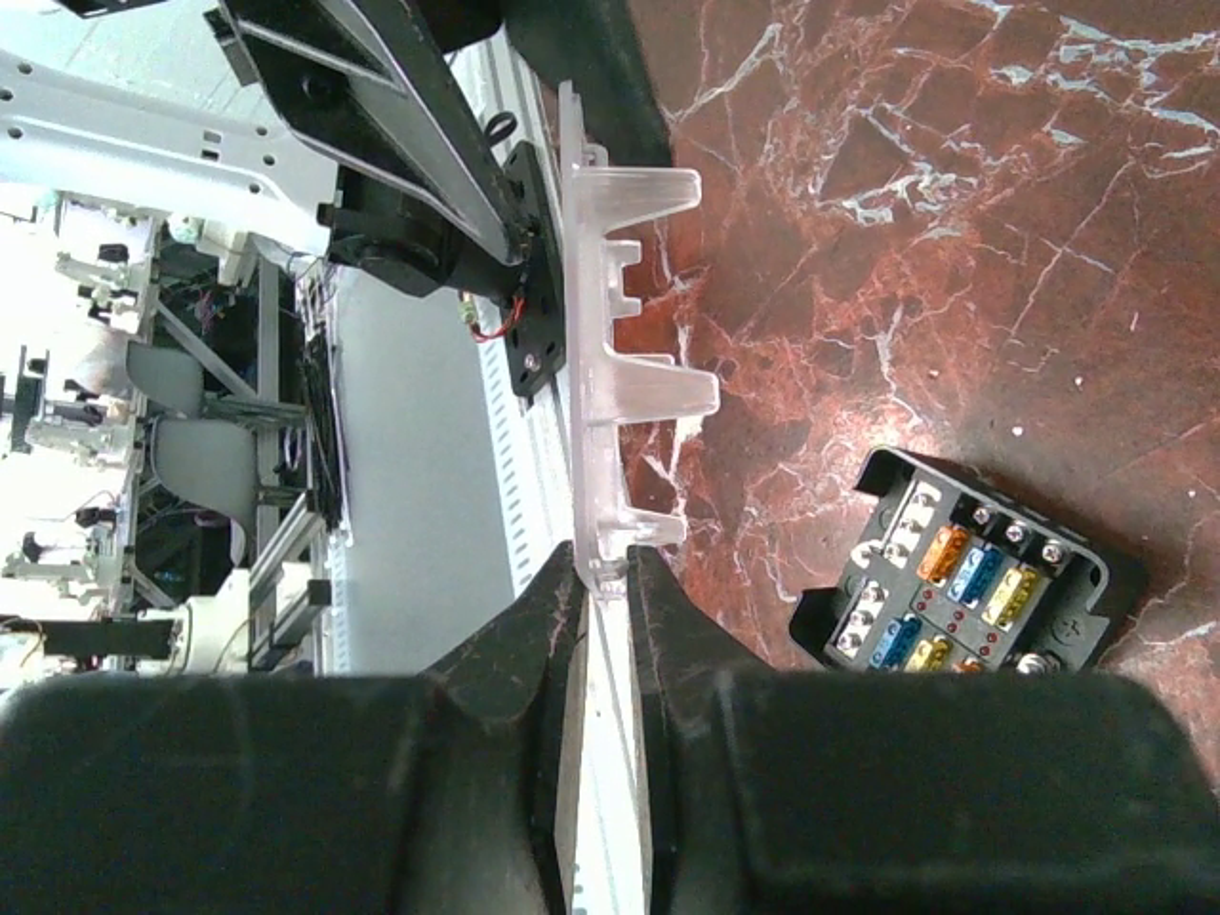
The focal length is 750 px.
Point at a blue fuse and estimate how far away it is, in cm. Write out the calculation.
Pixel: (980, 567)
Edges: (961, 601), (990, 548)
Span in the image = √((990 − 961)² + (601 − 548)²) = 60 px
Real span ≈ 1.9 cm
Depth = focal length × real span ÷ span in the image = 750 × 1.9 ÷ 60 = 23.8 cm
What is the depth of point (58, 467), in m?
3.13
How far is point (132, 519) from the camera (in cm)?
316.9
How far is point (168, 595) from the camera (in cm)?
312.7
